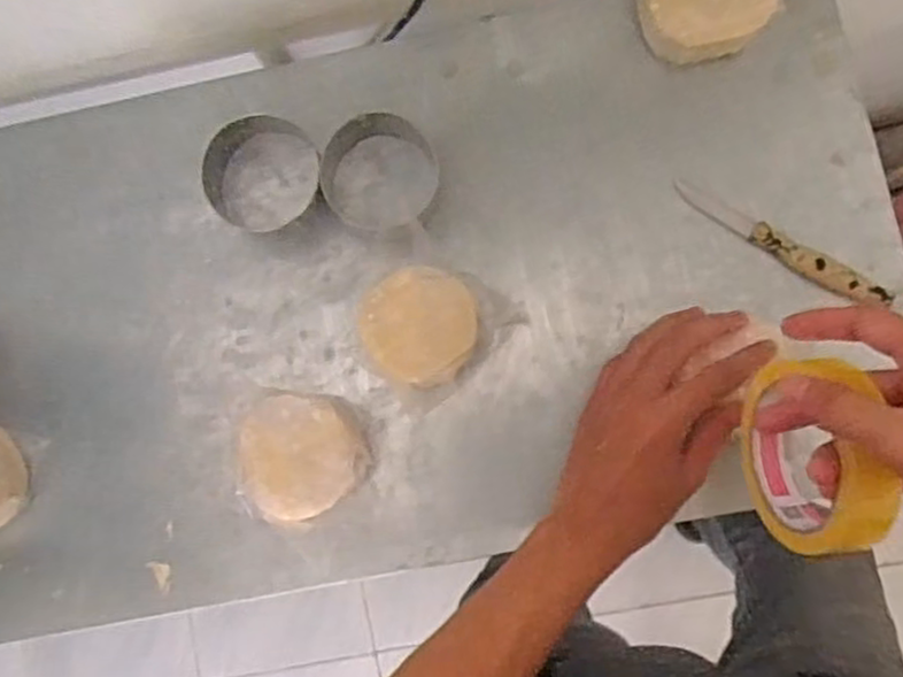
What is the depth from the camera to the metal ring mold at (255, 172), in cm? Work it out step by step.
Edges: (201, 175), (320, 175)
Physical size across the view ~ 8.6 cm
Size in the image = 320 - 201 = 119 px
Focal length ~ 790 px
Distance = focal length * physical size / size in the image = 790 * 8.6 / 119 = 57.1 cm
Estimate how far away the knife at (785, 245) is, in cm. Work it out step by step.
Edges: (675, 190), (891, 305)
Physical size across the view ~ 16.9 cm
Size in the image = sqrt((891 - 675)**2 + (305 - 190)**2) = 245 px
Distance = focal length * physical size / size in the image = 790 * 16.9 / 245 = 54.5 cm
